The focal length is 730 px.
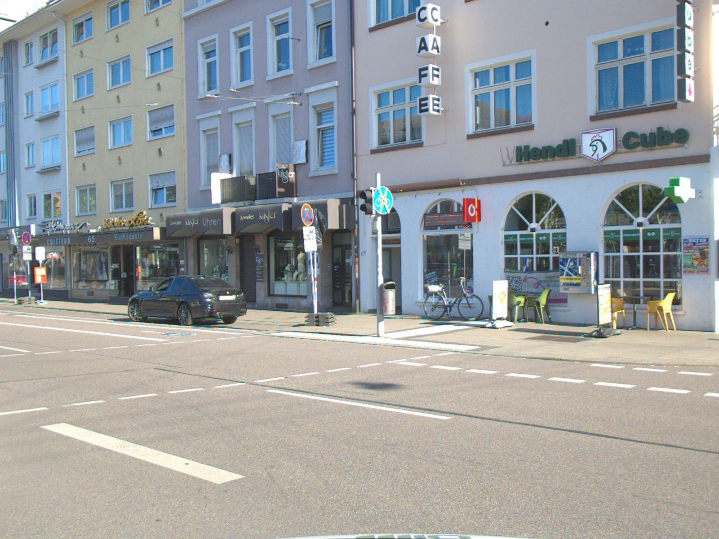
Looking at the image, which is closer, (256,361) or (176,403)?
(176,403)

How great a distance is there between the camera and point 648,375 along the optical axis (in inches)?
395

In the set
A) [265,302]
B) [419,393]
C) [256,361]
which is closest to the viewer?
[419,393]

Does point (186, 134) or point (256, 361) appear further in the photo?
point (186, 134)

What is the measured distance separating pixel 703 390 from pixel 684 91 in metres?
9.64

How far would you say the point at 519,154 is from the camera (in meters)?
19.8

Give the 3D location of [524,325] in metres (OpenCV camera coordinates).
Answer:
(3.96, 1.29, 17.39)

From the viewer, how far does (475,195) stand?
20713 millimetres

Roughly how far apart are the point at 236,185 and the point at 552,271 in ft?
44.0

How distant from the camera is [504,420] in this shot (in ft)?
23.2

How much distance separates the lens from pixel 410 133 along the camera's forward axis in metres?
22.9

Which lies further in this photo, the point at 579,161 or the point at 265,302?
the point at 265,302

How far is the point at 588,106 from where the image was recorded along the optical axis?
18.6 meters

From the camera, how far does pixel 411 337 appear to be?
15.3 metres

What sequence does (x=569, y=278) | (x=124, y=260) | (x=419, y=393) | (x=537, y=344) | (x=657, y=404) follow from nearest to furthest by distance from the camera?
(x=657, y=404), (x=419, y=393), (x=537, y=344), (x=569, y=278), (x=124, y=260)

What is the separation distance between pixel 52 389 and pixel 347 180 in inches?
651

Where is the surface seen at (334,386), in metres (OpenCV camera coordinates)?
(-0.32, 1.43, 9.31)

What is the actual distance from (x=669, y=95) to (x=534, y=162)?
3.81m

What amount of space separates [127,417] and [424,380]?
395 cm

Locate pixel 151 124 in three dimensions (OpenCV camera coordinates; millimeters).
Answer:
(-9469, -6305, 33174)

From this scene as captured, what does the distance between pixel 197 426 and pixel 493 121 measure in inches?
618

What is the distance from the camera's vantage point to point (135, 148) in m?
33.9

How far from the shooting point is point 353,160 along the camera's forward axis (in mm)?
24302
